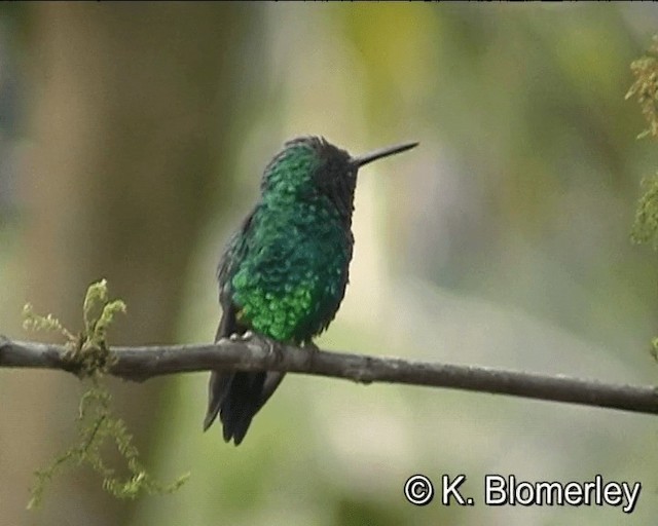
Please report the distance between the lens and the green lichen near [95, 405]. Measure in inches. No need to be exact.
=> 15 inches
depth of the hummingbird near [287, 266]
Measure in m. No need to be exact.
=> 0.40 meters
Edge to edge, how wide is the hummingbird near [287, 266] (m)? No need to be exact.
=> 0.03 meters
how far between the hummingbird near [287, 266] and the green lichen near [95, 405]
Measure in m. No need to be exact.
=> 0.06 meters
